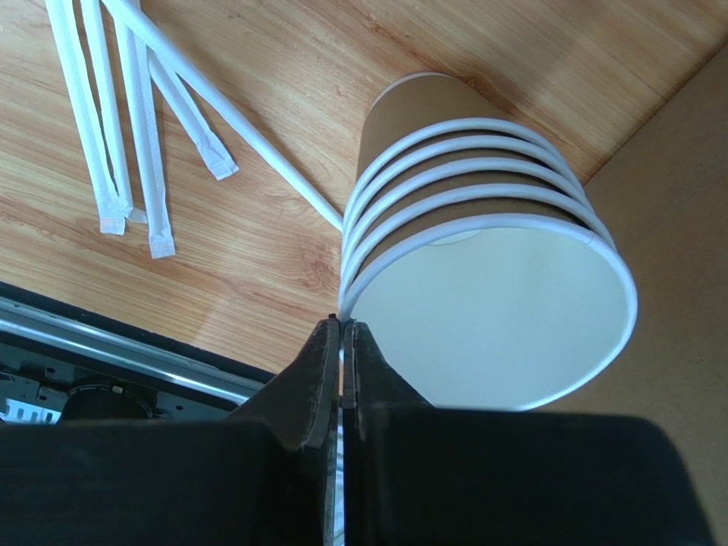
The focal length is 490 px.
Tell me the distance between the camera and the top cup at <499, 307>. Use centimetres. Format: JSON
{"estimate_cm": 18.3}

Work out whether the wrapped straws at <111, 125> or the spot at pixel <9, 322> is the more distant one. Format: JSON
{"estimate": "spot at pixel <9, 322>"}

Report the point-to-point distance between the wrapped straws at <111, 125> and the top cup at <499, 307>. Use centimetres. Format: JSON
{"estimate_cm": 20.6}

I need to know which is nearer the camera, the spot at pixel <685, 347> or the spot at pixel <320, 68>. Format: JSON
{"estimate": "spot at pixel <685, 347>"}

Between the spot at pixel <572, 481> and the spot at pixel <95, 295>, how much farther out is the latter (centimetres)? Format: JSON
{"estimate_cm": 29.4}

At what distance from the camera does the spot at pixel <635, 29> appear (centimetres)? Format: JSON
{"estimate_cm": 23.2}

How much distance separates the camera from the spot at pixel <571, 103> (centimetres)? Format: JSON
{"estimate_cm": 25.4}

